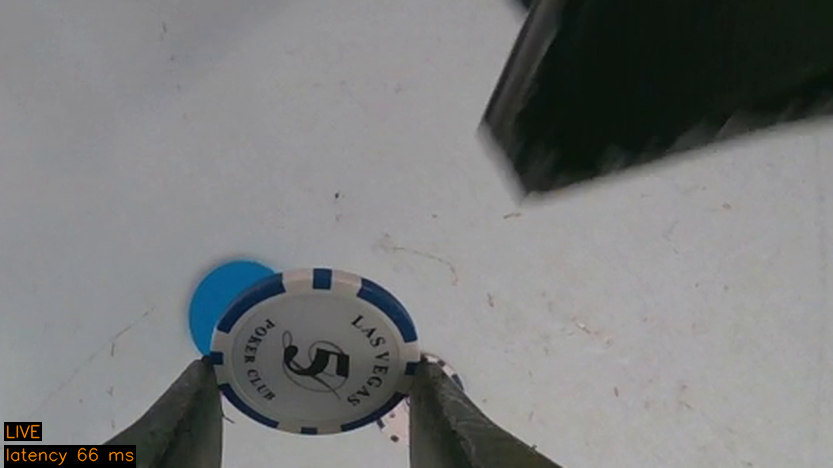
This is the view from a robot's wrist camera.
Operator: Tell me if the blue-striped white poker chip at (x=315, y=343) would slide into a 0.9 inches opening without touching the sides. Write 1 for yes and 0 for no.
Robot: 0
